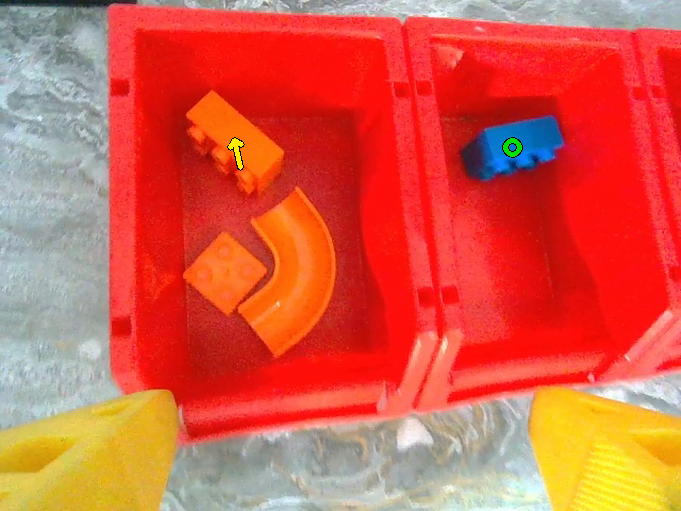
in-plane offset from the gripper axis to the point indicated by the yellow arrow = 5.7 cm left, then 3.5 cm up
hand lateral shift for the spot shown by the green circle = 9.1 cm right
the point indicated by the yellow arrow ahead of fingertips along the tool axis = 13.8 cm
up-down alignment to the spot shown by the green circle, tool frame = 2.6 cm up
